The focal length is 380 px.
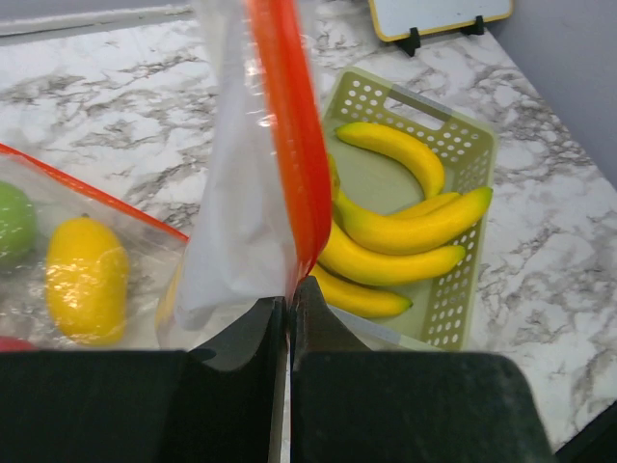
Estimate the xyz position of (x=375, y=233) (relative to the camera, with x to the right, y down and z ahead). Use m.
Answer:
(0.060, -0.003, 0.357)

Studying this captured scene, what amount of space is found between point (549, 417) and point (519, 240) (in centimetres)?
21.8

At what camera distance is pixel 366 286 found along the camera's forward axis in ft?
1.340

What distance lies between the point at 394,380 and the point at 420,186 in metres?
0.497

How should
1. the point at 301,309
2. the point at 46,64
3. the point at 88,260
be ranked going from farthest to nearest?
the point at 46,64
the point at 88,260
the point at 301,309

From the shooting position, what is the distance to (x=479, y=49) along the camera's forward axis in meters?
0.655

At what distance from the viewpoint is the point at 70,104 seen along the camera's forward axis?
17.53 inches

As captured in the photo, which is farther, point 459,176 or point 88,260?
point 459,176

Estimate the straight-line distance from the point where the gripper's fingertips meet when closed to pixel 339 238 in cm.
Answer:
22.2

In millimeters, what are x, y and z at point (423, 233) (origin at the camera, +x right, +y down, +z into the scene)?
(106, -3, 357)

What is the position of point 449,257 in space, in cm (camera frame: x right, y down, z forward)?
(13.7, 2.0, 37.6)

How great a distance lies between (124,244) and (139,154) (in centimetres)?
11.2

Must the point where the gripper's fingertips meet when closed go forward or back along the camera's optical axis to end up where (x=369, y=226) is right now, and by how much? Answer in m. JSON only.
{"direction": "forward", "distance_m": 0.210}

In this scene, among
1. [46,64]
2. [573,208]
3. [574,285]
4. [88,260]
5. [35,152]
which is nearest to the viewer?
[88,260]

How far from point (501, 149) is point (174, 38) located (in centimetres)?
50.4

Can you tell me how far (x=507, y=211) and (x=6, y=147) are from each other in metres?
0.619

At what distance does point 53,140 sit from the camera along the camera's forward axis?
423mm

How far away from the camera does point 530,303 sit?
1.561 ft

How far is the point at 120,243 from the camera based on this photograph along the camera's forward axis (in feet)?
1.172

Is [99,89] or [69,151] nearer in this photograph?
[69,151]

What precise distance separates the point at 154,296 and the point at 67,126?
231 millimetres

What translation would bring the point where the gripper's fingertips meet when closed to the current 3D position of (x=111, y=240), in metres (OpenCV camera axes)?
(-0.177, -0.015, 0.196)

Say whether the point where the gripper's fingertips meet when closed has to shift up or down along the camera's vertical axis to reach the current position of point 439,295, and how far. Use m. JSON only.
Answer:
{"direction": "down", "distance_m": 0.048}

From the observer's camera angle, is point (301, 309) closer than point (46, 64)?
Yes

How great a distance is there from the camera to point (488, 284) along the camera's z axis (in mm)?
474

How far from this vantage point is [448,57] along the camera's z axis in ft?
2.064

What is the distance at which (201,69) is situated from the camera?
19.97 inches
